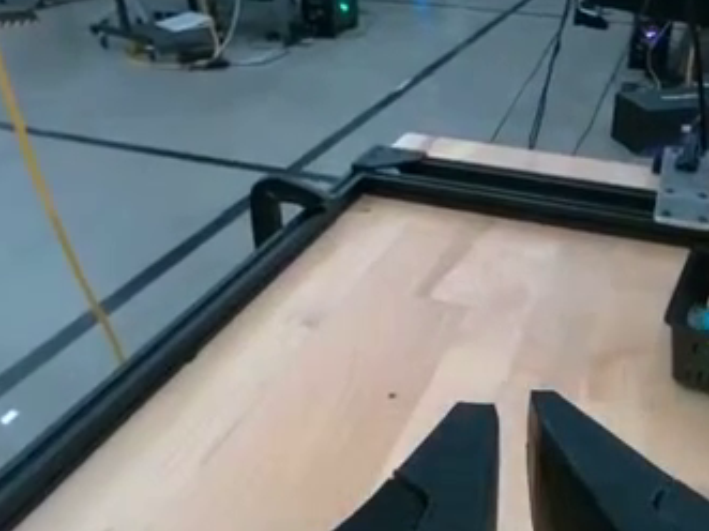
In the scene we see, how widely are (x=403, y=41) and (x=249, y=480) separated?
14.724 ft

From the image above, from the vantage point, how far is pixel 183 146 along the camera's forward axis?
312.4 cm

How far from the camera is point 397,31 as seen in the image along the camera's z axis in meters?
4.791

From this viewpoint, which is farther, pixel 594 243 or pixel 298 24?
pixel 298 24

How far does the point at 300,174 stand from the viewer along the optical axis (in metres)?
2.838

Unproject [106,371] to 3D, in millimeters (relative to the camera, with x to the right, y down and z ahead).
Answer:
(-613, 268, 1818)

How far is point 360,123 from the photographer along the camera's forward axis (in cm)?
330.8

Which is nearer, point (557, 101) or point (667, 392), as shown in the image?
point (667, 392)

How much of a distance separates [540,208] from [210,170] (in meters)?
2.402

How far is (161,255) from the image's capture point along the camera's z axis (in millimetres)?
2321

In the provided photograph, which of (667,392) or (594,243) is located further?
(594,243)

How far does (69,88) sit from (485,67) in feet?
7.449

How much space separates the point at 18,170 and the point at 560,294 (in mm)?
2899

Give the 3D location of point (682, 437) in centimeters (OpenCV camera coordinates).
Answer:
(19.5, 10.3, 38.8)

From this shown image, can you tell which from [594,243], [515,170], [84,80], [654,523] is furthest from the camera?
[84,80]

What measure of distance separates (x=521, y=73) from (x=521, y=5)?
157.4 centimetres

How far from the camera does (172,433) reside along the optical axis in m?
0.422

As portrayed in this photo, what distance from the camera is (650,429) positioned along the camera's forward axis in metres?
0.395

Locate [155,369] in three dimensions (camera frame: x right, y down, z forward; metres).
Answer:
(-0.124, 0.066, 0.455)

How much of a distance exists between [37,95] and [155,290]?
217.0 centimetres

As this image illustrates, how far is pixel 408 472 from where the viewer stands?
2.97 inches

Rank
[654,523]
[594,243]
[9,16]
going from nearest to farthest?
[654,523]
[594,243]
[9,16]

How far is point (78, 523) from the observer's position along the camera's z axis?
37.0cm
